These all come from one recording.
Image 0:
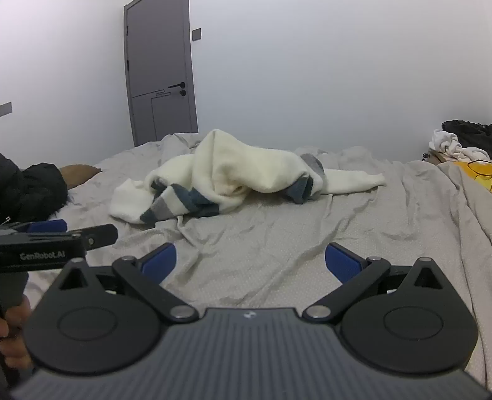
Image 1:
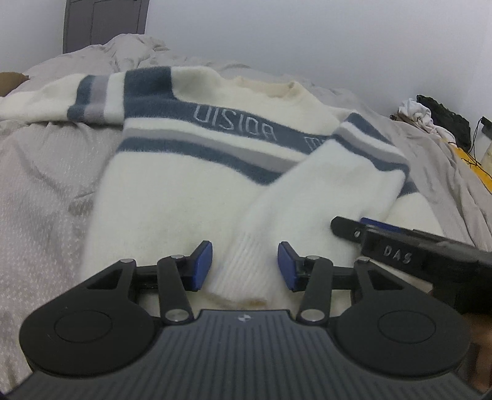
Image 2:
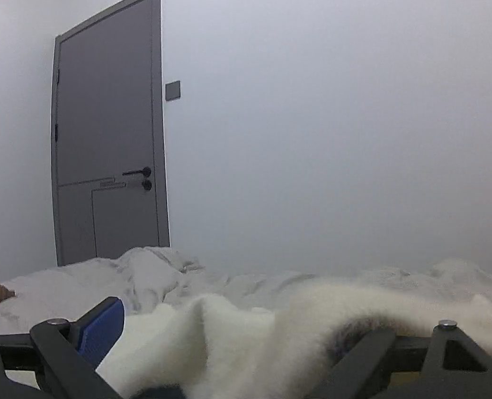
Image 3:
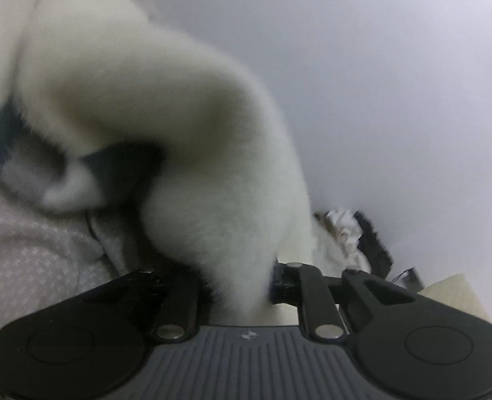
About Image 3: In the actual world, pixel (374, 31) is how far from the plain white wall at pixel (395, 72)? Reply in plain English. A string stretched from pixel (374, 31) to the plain white wall at pixel (395, 72) would measure 8.1 inches.
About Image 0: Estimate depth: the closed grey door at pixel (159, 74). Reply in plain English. The camera sees the closed grey door at pixel (159, 74) at a depth of 65.8 inches.
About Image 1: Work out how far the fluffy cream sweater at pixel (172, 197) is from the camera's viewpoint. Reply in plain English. In camera coordinates, the fluffy cream sweater at pixel (172, 197) has a depth of 7.2 inches.
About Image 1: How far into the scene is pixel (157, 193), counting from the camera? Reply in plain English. Pixel (157, 193) appears at a camera distance of 7.1 inches.
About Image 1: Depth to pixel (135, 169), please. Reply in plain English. The estimated depth of pixel (135, 169) from the camera is 7.6 inches.
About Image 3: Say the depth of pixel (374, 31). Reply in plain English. The z-distance from the camera to pixel (374, 31) is 36.0 inches.
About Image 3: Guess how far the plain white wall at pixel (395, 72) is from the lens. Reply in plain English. From the look of it, the plain white wall at pixel (395, 72) is 38.7 inches from the camera.
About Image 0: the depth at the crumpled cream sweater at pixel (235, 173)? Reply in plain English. The crumpled cream sweater at pixel (235, 173) appears at a camera distance of 21.0 inches.
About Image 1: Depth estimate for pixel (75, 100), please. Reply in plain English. Pixel (75, 100) is at a depth of 11.3 inches.
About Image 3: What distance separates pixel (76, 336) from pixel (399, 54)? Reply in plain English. Measured in 3D, the distance from pixel (76, 336) to pixel (399, 54) is 52.8 inches.
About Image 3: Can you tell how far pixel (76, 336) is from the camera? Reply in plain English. Pixel (76, 336) sits 2.1 inches from the camera.
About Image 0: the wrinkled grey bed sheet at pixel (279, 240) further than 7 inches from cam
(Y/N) Y.
